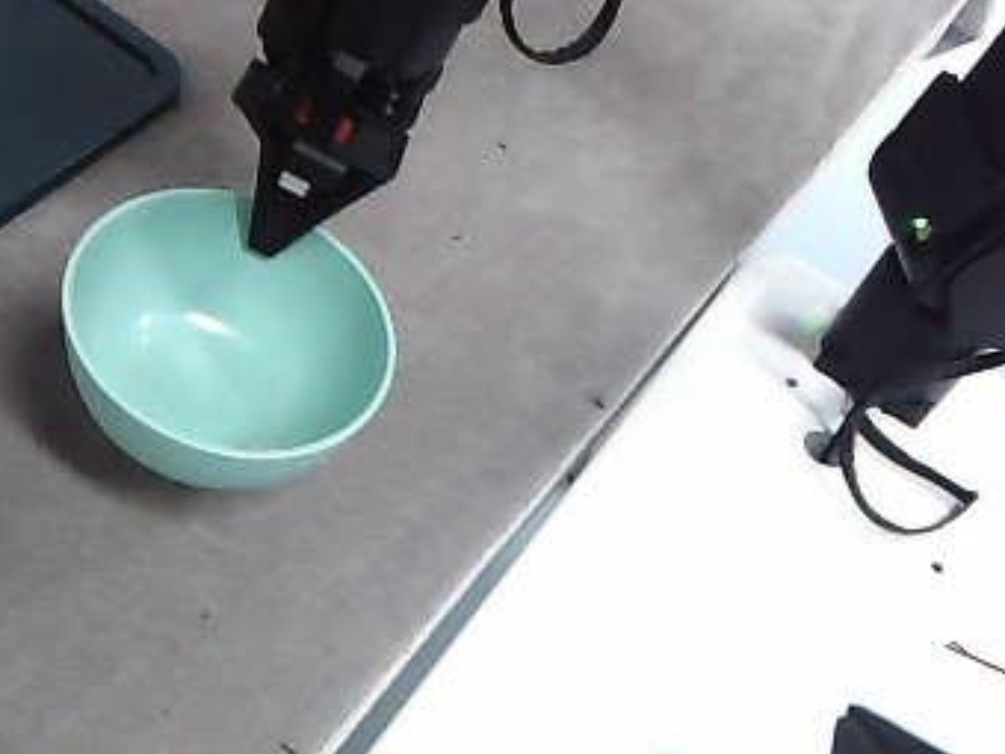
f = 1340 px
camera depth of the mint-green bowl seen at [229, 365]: 54.8 cm
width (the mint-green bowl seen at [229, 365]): 12.5 cm
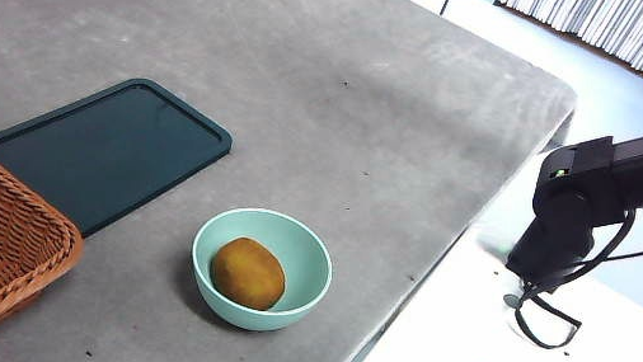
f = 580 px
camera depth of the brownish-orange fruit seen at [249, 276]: 48.6 cm
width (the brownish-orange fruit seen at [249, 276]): 6.6 cm
